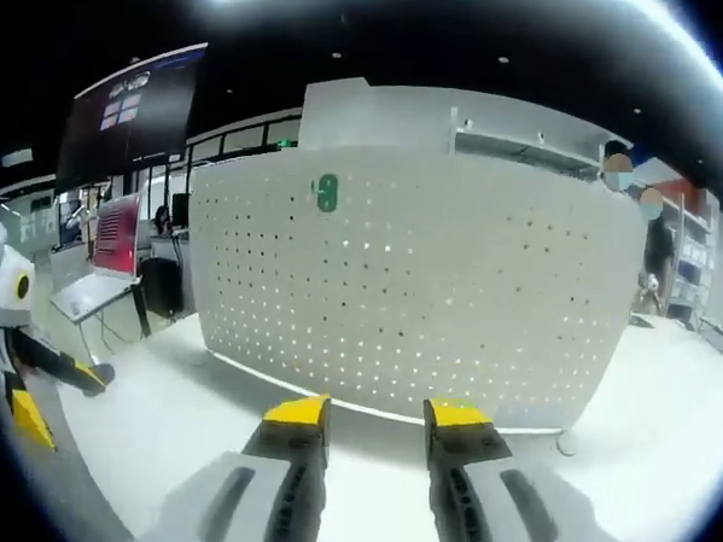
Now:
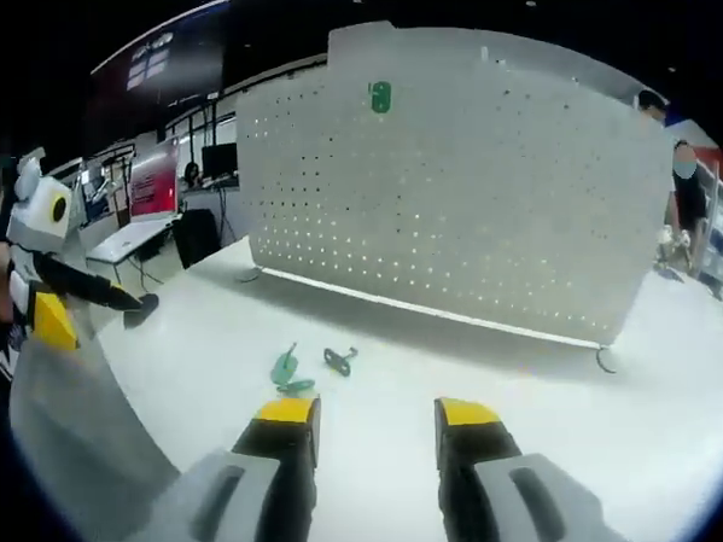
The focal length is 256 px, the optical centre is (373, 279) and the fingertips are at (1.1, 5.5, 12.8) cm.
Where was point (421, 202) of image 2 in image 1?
[374, 297]
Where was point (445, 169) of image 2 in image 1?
[400, 262]
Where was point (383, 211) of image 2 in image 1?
[332, 306]
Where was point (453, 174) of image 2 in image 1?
[408, 265]
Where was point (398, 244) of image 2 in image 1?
[348, 340]
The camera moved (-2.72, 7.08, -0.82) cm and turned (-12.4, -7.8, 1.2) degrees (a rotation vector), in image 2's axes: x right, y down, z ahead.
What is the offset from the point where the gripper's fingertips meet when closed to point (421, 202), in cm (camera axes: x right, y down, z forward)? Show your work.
In image 1: (374, 297)
Lens distortion: too large to triangulate
Estimated depth ≈ 31.8 cm
Right of the camera ≈ 6.3 cm
Down from the camera ≈ -10.1 cm
Offset = (right, down, depth) - fingertips = (6.3, -10.1, 31.8) - (1.1, 5.5, 12.8) = (5.2, -15.6, 19.0) cm
Between the fingers? no
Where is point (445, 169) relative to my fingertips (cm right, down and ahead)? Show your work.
In image 1: (400, 262)
Lens distortion: too large to triangulate
Estimated depth ≈ 28.5 cm
Right of the camera ≈ 8.9 cm
Down from the camera ≈ -13.5 cm
Offset = (right, down, depth) - fingertips = (8.9, -13.5, 28.5) - (1.1, 5.5, 12.8) = (7.8, -19.0, 15.7) cm
Between the fingers? no
